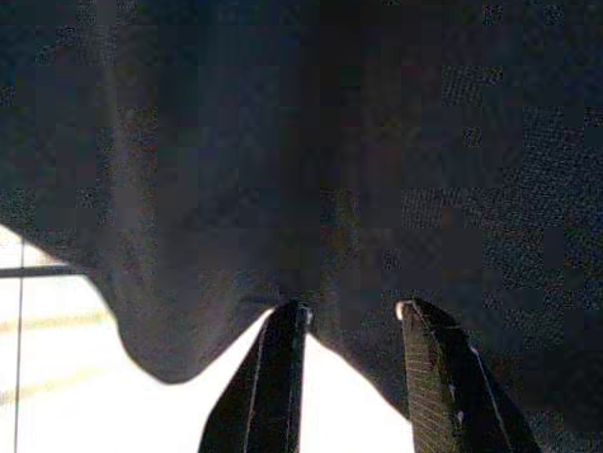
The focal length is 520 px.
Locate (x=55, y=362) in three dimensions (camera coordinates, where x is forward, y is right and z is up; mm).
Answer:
(781, -365, -203)

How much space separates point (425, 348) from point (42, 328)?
2.730 feet

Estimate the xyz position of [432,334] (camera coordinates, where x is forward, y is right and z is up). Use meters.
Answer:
(0.088, 0.023, -0.019)

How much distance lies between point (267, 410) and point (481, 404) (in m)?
0.031

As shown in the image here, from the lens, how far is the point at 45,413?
0.752m

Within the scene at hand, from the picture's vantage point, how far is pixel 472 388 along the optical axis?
3.04 inches

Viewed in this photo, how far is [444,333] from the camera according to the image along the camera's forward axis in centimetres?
8.8

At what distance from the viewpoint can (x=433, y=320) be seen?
9.2cm

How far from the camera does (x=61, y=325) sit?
803 millimetres

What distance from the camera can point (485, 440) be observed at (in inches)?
2.70

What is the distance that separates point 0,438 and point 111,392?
151 mm

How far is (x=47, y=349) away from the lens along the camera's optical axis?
78.7 centimetres

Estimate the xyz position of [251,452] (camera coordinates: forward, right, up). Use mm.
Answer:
(68, -6, -30)

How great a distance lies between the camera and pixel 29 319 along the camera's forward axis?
31.65 inches

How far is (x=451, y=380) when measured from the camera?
0.078 meters
